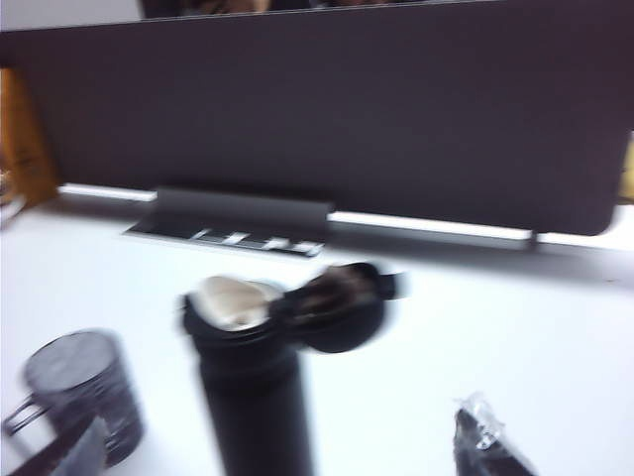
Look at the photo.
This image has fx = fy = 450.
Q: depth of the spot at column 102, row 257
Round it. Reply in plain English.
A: 0.76 meters, roughly.
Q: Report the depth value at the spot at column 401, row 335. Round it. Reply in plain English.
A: Close to 0.53 meters.
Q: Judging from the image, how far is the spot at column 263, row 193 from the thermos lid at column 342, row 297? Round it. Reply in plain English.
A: Best guess: 0.64 meters.
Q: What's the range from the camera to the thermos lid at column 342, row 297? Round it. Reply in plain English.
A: Roughly 0.21 meters.
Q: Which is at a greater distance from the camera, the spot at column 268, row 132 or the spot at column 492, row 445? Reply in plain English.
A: The spot at column 268, row 132, I'd say.
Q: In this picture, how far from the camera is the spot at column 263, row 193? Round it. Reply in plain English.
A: Roughly 0.83 meters from the viewpoint.
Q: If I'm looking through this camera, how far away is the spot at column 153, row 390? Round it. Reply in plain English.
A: Around 0.48 meters.
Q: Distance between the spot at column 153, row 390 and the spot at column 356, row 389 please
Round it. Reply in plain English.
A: Close to 0.21 meters.
